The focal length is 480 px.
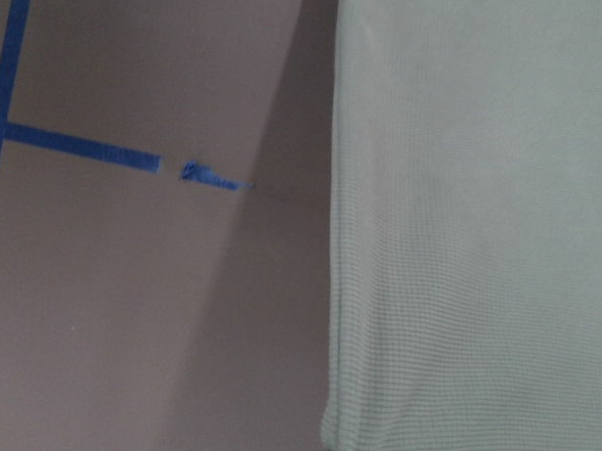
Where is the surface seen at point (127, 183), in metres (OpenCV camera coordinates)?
(-0.100, -0.024, 0.276)

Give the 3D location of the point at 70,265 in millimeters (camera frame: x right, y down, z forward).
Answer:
(-131, 23, 273)

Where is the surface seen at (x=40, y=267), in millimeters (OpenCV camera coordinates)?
(-147, 24, 271)

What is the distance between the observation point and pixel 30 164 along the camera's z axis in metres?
0.27

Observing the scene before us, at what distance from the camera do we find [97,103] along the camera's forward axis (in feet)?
0.89

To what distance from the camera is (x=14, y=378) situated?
270 millimetres

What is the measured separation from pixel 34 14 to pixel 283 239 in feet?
0.61

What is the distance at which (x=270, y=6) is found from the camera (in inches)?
10.86

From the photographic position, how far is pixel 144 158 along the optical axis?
276 millimetres

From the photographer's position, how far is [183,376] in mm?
282

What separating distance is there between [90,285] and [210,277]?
68mm

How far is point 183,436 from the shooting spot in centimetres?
28.4

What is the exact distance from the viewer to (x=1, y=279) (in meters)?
0.27

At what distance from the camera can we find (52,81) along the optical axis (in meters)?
0.27

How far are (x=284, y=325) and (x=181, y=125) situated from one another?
133 millimetres

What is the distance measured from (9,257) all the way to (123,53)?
0.13 meters

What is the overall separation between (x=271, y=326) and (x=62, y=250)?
12.7cm
